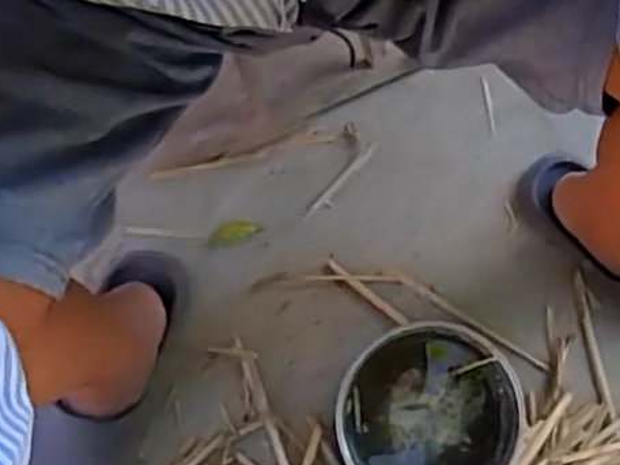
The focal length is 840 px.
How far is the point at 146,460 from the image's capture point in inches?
32.15

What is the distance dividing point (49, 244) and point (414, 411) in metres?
0.44

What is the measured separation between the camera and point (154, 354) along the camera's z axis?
817mm

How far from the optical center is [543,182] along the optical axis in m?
0.85

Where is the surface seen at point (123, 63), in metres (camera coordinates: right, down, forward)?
(-0.110, -0.101, 0.518)

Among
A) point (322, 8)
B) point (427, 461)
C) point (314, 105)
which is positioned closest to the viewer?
point (322, 8)

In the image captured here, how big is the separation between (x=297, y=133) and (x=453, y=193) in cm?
17.7

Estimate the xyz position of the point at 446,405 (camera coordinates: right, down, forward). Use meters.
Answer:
(0.130, 0.164, 0.800)

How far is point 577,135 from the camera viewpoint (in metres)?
0.85

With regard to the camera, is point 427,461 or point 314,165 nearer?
point 427,461

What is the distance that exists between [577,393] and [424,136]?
1.006 ft

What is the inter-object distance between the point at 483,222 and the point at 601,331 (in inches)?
6.37

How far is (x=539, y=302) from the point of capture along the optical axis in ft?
2.72

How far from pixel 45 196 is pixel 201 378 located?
41.6cm

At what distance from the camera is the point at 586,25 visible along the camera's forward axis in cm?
44.4

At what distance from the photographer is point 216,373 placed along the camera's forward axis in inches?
33.02

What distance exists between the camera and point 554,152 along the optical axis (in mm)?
853

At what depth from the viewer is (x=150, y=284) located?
0.84 meters

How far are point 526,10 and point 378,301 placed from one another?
0.42 meters

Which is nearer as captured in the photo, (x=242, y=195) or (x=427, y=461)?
(x=427, y=461)

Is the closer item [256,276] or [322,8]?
[322,8]

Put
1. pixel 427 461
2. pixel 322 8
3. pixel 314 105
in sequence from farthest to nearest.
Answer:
pixel 314 105, pixel 427 461, pixel 322 8

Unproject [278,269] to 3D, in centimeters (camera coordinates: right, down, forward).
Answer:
(-3.0, 3.7, 86.3)
